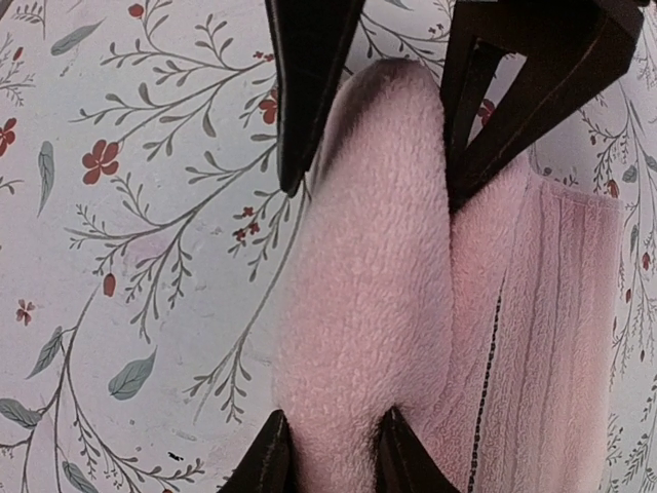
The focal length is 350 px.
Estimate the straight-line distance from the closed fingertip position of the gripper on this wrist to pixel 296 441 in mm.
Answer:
19

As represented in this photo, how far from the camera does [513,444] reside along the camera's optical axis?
117mm

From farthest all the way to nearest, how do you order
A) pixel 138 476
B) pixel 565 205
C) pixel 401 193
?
pixel 565 205 > pixel 138 476 > pixel 401 193

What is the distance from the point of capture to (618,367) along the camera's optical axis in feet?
0.47

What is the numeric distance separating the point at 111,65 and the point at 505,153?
6.14 inches

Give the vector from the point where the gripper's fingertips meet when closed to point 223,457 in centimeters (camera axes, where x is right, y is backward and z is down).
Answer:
(-4.1, -1.7, 2.7)

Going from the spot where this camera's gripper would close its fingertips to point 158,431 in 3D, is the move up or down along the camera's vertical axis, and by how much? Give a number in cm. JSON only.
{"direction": "down", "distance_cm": 1.8}

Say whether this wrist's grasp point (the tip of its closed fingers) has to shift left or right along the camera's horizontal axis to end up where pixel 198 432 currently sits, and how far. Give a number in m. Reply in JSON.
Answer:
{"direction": "left", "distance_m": 0.050}

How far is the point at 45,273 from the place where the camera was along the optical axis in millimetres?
106

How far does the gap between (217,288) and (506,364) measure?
4.45 inches

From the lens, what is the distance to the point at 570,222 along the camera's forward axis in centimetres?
13.5

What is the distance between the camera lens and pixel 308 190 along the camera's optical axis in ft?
0.41

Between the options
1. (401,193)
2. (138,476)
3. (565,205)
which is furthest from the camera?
(565,205)

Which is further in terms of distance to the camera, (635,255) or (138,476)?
(635,255)

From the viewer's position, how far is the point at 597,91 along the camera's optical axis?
6.7 centimetres

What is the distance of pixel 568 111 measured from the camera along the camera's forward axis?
0.07 m

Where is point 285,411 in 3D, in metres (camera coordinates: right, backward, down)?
(-0.011, -0.082, 0.042)

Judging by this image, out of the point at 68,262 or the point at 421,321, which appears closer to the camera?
the point at 421,321

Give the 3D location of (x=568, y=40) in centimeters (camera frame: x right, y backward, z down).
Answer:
(5.8, -6.2, -5.0)

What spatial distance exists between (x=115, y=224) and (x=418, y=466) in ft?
0.40

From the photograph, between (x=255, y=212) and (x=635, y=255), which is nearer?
(x=255, y=212)

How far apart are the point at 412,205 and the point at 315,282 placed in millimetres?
30

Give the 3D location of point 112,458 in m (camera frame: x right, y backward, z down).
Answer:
(-0.086, -0.102, 0.085)

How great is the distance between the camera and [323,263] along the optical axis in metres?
0.08

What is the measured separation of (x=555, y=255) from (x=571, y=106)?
0.08 m

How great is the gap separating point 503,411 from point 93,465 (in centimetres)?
16.8

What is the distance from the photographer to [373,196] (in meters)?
0.08
